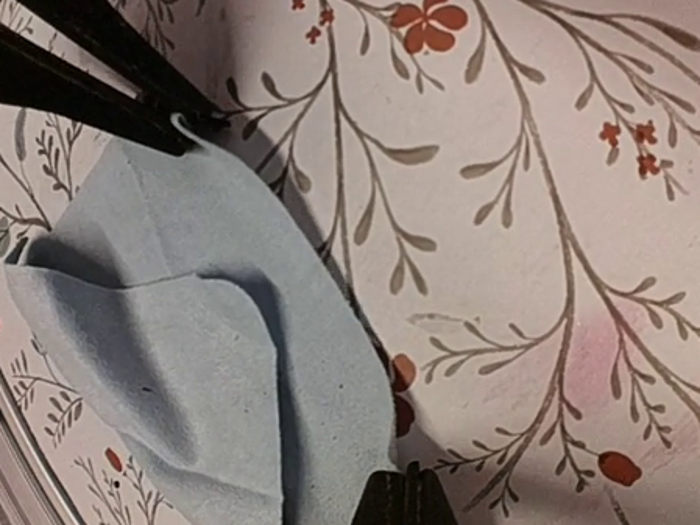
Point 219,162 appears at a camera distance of 119 mm.
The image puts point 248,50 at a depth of 120 mm.
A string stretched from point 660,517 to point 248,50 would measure 133 mm.
